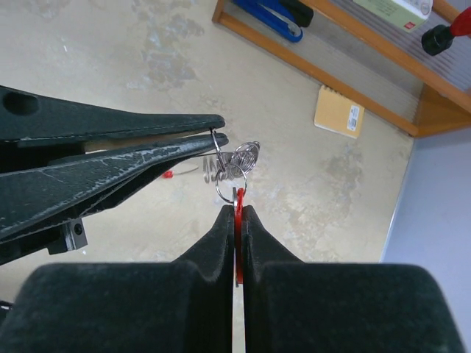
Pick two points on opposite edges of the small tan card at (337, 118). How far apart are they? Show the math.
Physical span ≈ 7.3 cm
Edges: (333, 131), (344, 97)
Span in the image = sqrt((344 - 333)^2 + (131 - 97)^2) = 36 px
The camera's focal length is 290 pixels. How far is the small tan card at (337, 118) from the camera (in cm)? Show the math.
Distance from the camera = focal length * physical span / span in the image = 290 * 7.3 / 36 = 58.8 cm
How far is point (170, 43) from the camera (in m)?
0.498
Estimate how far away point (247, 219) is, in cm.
12.0
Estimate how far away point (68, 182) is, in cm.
9.9
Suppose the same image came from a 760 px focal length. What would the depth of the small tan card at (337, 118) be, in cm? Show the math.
Distance from the camera = focal length * physical span / span in the image = 760 * 7.3 / 36 = 154.1 cm
